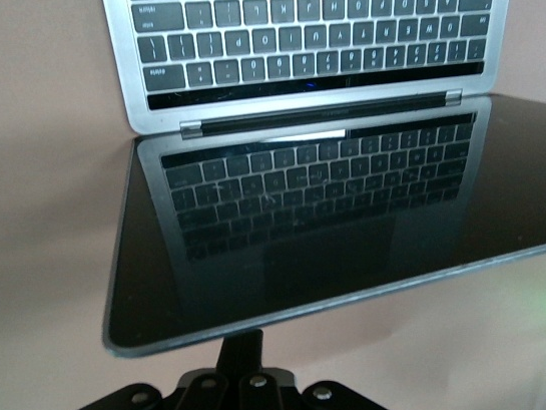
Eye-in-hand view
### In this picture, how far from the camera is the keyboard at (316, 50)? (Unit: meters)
0.282 meters

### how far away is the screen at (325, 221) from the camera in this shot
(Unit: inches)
6.0 inches

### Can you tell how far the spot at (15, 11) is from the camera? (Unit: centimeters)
22.7 centimeters

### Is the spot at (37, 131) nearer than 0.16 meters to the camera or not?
nope

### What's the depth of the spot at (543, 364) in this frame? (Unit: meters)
0.549 meters

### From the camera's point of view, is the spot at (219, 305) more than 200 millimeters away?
nope

